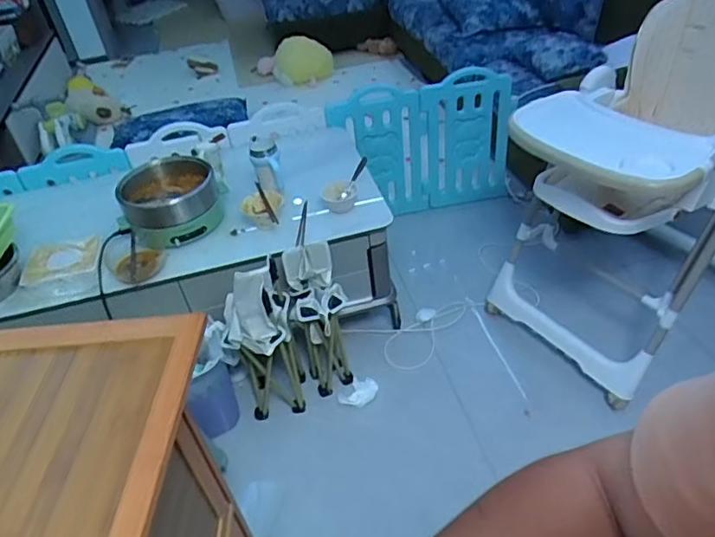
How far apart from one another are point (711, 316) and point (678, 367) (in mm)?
191

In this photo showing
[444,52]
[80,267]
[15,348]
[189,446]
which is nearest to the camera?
[15,348]

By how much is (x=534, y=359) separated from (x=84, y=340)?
1447 millimetres

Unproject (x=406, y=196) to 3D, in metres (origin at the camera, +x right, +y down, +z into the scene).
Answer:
(0.208, -0.307, 2.341)

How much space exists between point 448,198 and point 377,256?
32.36 inches

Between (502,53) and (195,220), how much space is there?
67.42 inches

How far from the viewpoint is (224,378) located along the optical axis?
157.5cm

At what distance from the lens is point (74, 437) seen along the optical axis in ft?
1.411

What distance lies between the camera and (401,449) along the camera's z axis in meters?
1.578

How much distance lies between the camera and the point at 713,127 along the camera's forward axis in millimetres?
1370

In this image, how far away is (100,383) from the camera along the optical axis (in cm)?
46.8

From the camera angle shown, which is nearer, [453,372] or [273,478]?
[273,478]

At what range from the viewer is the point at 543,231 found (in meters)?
1.799

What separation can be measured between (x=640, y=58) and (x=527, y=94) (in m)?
0.739

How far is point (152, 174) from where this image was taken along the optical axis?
5.272 feet

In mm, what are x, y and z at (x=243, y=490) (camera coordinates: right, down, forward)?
(-299, 583, 1449)

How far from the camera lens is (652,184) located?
1.155 m

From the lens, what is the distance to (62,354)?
0.497 metres

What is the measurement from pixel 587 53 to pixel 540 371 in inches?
50.52

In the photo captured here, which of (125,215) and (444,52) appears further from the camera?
(444,52)

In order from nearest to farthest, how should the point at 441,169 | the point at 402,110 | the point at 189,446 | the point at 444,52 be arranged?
1. the point at 189,446
2. the point at 402,110
3. the point at 441,169
4. the point at 444,52

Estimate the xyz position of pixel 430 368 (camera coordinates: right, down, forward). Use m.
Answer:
(0.234, 0.320, 1.767)

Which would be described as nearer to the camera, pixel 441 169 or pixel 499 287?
pixel 499 287
